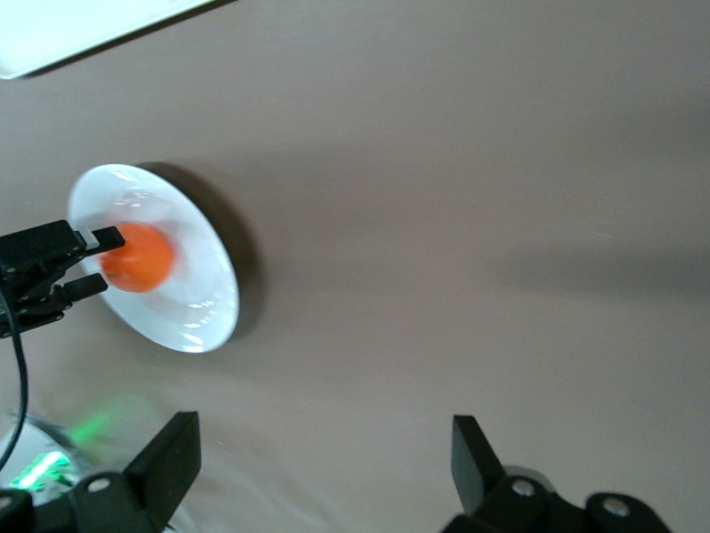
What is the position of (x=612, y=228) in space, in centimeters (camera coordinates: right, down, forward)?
(17.7, -2.8, 29.6)

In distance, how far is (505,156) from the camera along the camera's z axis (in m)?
0.303

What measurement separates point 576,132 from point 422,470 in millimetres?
383

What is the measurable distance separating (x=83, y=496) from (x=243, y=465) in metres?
0.590

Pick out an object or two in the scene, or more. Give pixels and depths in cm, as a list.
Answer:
- plate (189, 305): 49.6 cm

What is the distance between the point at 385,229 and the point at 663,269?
205 mm

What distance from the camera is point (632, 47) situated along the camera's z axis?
249mm

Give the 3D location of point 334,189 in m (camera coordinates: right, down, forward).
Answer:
(-0.020, -0.067, 0.368)

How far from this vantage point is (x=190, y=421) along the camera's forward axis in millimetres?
141

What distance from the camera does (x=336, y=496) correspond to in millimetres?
571

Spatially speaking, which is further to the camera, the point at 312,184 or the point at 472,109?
the point at 312,184

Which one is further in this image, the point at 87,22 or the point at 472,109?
the point at 87,22

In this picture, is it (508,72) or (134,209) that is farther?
(134,209)

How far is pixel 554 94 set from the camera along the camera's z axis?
0.275 meters

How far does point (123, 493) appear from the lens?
4.08 inches

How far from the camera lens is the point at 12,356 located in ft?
2.569

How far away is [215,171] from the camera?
0.409 metres

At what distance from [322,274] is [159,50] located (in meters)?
0.245
